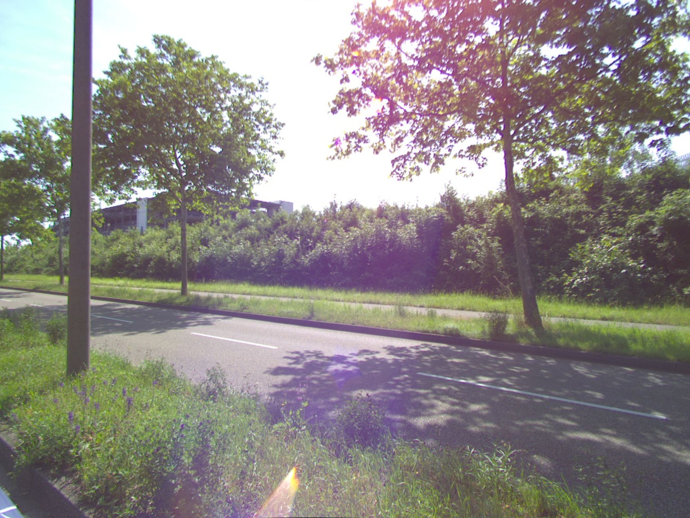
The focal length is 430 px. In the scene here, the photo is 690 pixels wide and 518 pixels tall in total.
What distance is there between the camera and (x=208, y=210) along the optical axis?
69.8 feet

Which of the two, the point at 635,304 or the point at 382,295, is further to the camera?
the point at 382,295

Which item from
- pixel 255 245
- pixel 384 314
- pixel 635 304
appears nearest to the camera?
pixel 384 314

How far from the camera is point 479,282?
2212 cm

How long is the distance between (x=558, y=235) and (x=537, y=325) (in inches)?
572

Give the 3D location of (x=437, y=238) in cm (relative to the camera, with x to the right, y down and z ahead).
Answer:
(547, -123, 2623)

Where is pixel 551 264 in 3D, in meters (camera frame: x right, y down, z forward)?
(9.97, 0.25, 21.71)

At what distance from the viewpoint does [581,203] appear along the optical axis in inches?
1008

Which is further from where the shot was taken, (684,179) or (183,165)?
(684,179)

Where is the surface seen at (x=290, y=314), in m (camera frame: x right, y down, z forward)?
(-1.70, 1.65, 13.04)

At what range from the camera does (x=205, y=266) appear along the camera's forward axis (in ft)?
115

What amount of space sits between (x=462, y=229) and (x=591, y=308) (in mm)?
9612

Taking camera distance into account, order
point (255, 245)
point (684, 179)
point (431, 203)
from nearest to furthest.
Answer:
point (684, 179) → point (431, 203) → point (255, 245)

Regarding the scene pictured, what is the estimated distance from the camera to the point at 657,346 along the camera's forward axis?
827 centimetres

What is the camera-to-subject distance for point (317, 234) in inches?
1231

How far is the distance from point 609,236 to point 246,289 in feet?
65.1

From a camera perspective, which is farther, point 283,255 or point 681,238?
point 283,255

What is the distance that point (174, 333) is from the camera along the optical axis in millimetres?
10259

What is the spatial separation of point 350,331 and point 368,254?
14590 mm

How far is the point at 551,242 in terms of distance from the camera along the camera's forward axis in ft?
73.4

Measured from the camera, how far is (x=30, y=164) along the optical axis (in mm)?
26107

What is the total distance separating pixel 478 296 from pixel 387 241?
6881 mm

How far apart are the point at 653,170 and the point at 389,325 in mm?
20634
